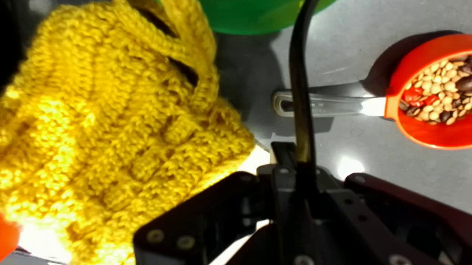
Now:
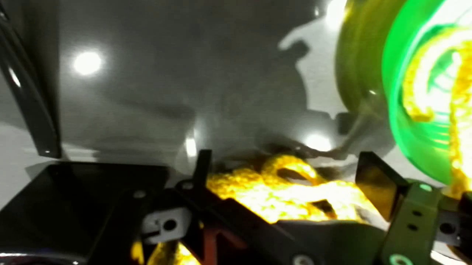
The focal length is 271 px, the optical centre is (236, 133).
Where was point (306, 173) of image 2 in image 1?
[176, 26]
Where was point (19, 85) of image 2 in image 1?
out of view
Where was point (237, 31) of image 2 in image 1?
out of view
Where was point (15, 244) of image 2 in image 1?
out of view
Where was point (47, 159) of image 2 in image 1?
out of view
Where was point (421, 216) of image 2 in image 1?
on the gripper
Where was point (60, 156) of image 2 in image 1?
out of view
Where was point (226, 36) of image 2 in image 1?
out of view
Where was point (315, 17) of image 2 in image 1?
out of view
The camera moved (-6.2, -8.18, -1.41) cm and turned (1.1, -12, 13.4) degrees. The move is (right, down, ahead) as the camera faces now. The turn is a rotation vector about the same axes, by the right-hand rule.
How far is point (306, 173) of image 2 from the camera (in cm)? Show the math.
Match in image 1: (176, 26)
Lens distortion: small
With the camera's turn undone = (176, 26) rotated by (-1.1, 12, -13.4) degrees = (212, 45)
Parallax in y = 45 − 173 = -128 px
Pixels from centre = 45 − 133 = -88 px
Depth = (focal length × move down − pixels from centre × move ahead) ÷ parallax = (271 × (-8.18) − (-88) × (-1.41)) ÷ (-128) = (-2216.78 − 124.08) ÷ (-128) = -2340.86 ÷ (-128) = 18.3 cm
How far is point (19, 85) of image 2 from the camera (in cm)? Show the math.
Match in image 1: out of view, so can't triangulate
Depth ≈ 17.3 cm
